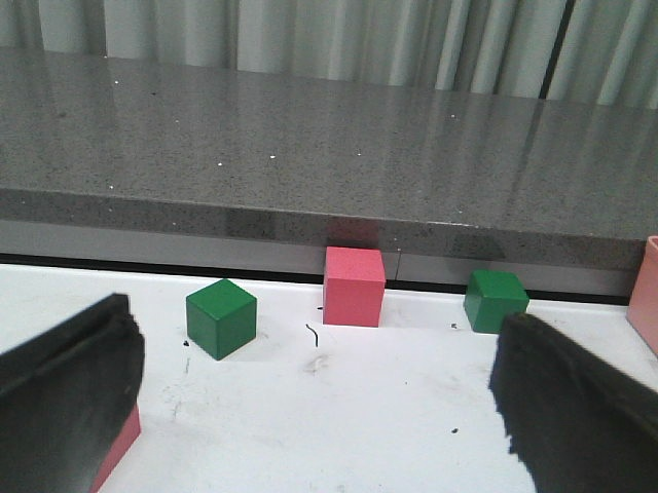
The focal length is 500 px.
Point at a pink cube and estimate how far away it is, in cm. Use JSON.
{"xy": [355, 277], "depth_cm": 50.1}
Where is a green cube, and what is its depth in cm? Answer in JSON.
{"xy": [220, 308], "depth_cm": 46.0}
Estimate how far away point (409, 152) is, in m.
0.732
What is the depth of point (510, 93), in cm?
114.0
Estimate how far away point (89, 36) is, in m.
1.074
